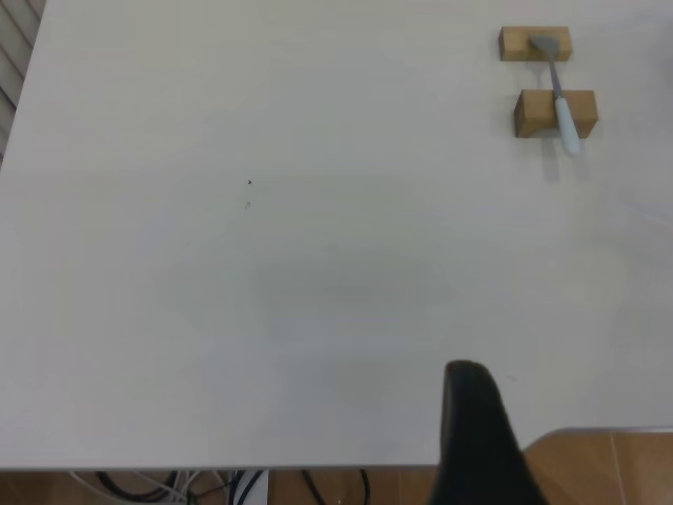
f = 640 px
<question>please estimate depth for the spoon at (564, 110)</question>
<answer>Roughly 532 mm from the viewpoint.</answer>
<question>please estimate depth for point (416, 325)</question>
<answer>Roughly 496 mm from the viewpoint.</answer>
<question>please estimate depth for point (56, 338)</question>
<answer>Roughly 498 mm from the viewpoint.</answer>
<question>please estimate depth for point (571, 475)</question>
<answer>Roughly 1084 mm from the viewpoint.</answer>
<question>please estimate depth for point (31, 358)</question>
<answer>Roughly 491 mm from the viewpoint.</answer>
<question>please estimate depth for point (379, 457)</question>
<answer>Roughly 456 mm from the viewpoint.</answer>
